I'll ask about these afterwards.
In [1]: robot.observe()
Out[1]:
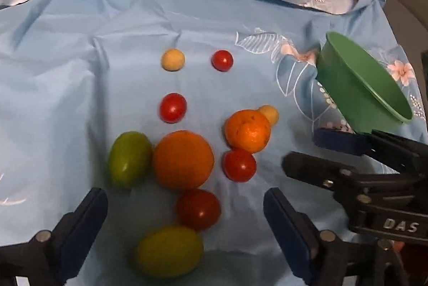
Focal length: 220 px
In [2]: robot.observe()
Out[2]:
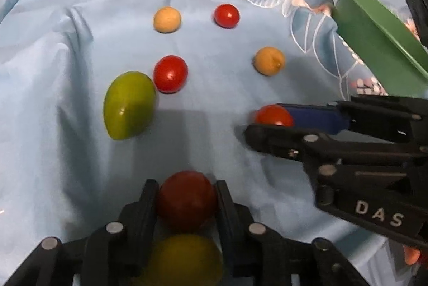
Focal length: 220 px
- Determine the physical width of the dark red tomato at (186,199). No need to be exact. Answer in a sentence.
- Edge to edge, the dark red tomato at (186,199) spans 31 mm.
